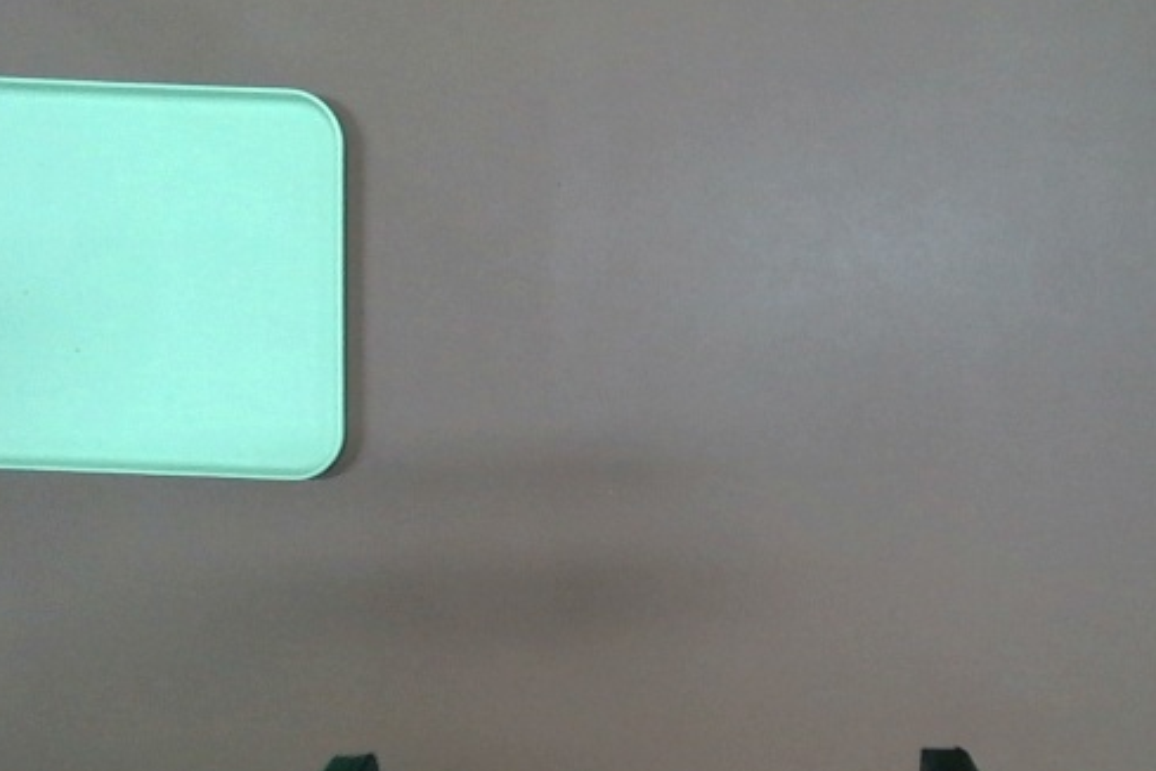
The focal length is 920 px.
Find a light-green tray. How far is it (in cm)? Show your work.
Location: (147, 232)
Endpoints: (147, 86), (147, 471)
Apparent size = 471 - 86 = 385 px
Physical size ≈ 26.7 cm
Distance = focal length · physical size / apparent size = 920 · 26.7 / 385 = 63.8 cm
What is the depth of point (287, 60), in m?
0.617
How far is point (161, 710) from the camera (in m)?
0.671
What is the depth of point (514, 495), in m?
0.651
